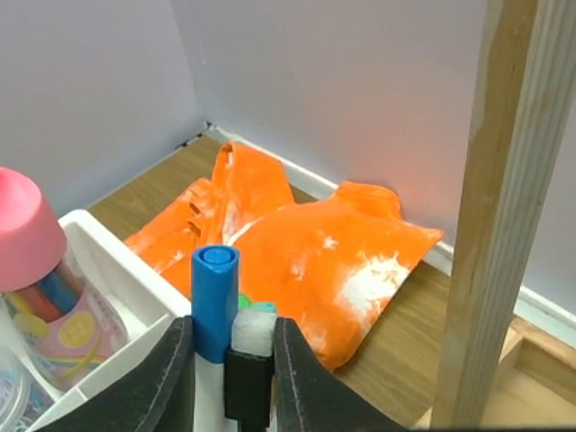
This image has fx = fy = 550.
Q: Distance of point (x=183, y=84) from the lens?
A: ~0.830 m.
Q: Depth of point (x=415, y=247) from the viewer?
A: ~0.559 m.
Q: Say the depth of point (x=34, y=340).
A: ~0.245 m.
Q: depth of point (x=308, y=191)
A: ~0.719 m.
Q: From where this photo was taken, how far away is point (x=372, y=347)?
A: ~0.520 m.
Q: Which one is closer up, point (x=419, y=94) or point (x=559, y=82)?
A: Point (x=559, y=82).
